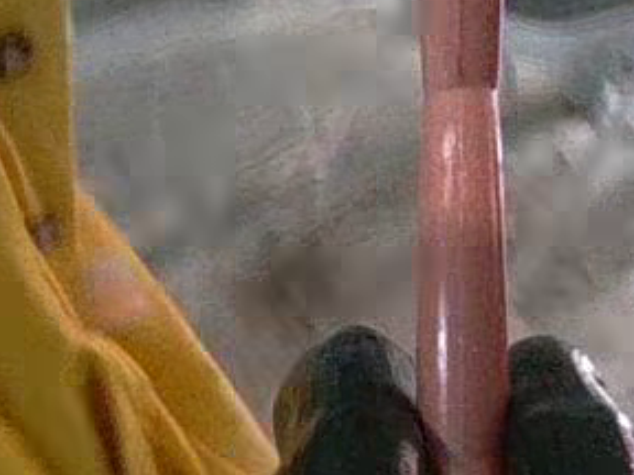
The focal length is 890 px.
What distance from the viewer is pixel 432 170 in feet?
0.307

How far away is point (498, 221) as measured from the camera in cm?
9.1

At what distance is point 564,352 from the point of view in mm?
88

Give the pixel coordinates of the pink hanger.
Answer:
(458,89)

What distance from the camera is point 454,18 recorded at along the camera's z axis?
0.322 ft

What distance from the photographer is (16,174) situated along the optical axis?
218 mm

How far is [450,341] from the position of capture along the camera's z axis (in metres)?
0.082
